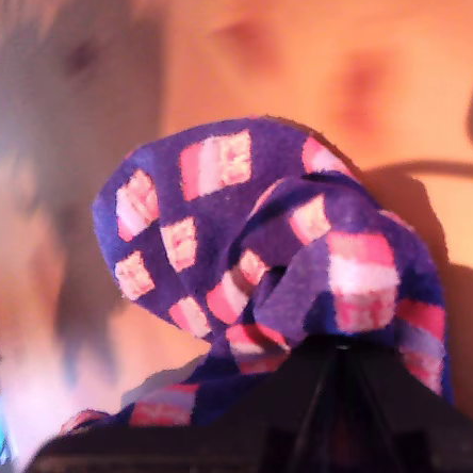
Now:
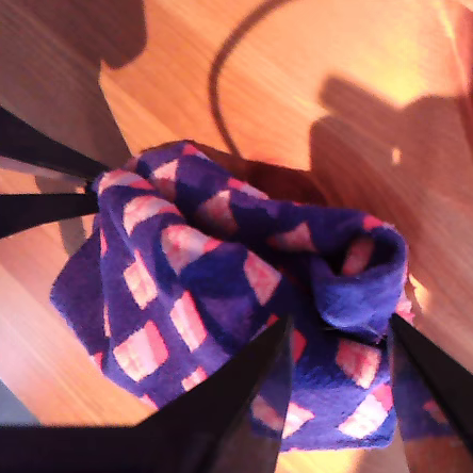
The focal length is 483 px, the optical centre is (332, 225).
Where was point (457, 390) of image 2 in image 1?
on the gripper
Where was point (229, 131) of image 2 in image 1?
hidden
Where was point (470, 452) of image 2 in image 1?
on the gripper
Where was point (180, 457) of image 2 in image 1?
on the gripper
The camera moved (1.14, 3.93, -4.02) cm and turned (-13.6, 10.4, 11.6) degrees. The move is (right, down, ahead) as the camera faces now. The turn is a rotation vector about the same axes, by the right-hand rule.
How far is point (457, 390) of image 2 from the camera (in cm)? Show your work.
Match in image 1: it moves with the camera, so can't triangulate
Estimated depth ~ 9.0 cm
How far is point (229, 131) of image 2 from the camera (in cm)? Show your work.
Match in image 1: hidden, so can't triangulate
Estimated depth ~ 17.9 cm
